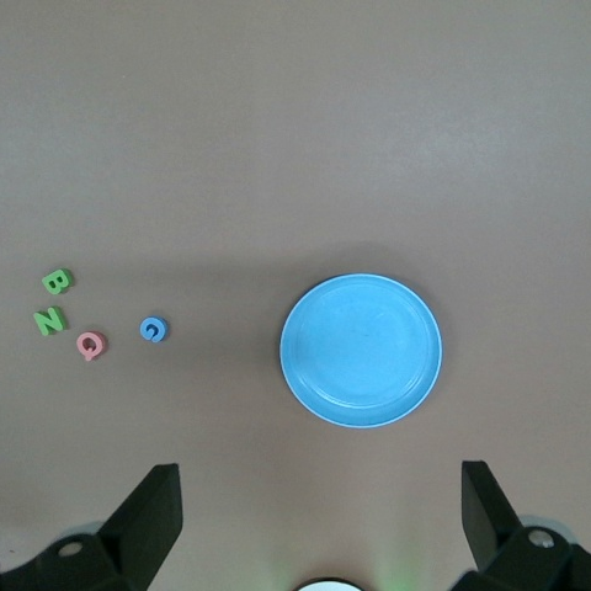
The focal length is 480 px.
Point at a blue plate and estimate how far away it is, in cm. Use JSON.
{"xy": [360, 349], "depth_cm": 60.3}
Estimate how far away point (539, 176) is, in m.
0.560
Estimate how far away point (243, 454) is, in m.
0.642
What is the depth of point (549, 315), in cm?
59.4
